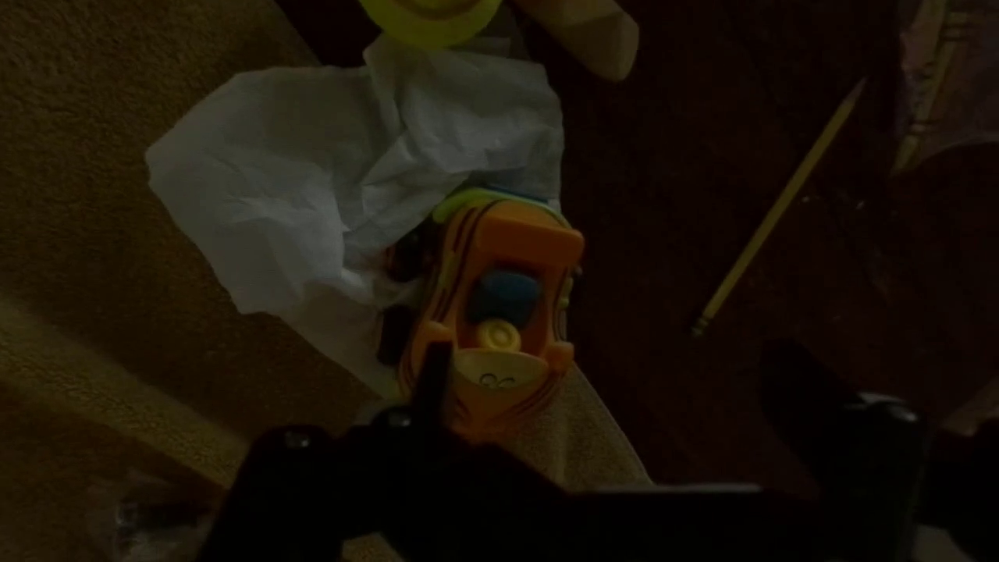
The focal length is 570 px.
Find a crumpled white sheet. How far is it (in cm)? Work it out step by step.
Pixel: (313, 179)
Opposite edges: (239, 310), (454, 49)
Apparent size = sqrt((454 - 239)^2 + (310 - 49)^2) = 338 px
True size ≈ 14.7 cm
Depth = focal length * true size / apparent size = 570 * 14.7 / 338 = 24.8 cm
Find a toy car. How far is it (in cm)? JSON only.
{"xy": [504, 297], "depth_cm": 24.8}
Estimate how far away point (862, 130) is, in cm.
32.7
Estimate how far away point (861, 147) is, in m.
0.330
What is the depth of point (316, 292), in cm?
24.7
